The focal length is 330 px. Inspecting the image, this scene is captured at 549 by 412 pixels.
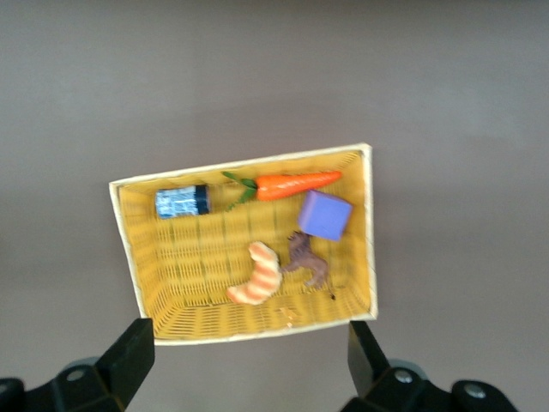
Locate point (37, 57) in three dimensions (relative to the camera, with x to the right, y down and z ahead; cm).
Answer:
(-36.6, -23.0, 50.3)

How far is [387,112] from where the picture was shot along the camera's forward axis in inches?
21.68

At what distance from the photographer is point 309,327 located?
55.1cm

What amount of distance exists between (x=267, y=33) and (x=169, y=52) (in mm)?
155

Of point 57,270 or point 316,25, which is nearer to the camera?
point 316,25

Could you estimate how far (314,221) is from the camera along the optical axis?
513 mm

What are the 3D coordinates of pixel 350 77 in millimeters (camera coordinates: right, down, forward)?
(120, -210, 537)

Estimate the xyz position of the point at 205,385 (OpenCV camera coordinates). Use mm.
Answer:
(-138, 345, 638)

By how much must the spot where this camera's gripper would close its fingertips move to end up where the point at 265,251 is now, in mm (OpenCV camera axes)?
(-8, 15, 398)

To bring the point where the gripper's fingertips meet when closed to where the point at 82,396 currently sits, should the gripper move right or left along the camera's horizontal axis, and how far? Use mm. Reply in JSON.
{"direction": "left", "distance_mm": 46}

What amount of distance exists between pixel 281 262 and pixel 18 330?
19.30 inches

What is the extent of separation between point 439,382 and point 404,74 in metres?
0.597

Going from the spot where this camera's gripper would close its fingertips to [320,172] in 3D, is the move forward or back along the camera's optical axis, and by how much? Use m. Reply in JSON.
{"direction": "forward", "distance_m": 0.382}

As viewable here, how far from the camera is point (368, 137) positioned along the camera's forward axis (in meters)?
0.558

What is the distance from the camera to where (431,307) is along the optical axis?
629mm

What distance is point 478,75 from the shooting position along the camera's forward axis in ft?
1.796

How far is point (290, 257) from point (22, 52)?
0.523 meters

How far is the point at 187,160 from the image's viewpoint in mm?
548

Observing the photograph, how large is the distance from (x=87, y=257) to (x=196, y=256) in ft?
0.614

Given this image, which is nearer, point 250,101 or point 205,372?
point 250,101

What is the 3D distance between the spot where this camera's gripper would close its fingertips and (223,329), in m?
0.433

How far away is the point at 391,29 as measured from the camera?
0.526 metres

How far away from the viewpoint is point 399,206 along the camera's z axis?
1.920ft

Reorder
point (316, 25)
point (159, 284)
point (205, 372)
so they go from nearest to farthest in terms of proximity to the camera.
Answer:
point (316, 25)
point (159, 284)
point (205, 372)

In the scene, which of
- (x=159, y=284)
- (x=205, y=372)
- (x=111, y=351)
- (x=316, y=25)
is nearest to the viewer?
(x=111, y=351)

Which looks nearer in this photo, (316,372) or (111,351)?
(111,351)

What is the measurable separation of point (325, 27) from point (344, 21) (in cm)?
3.1
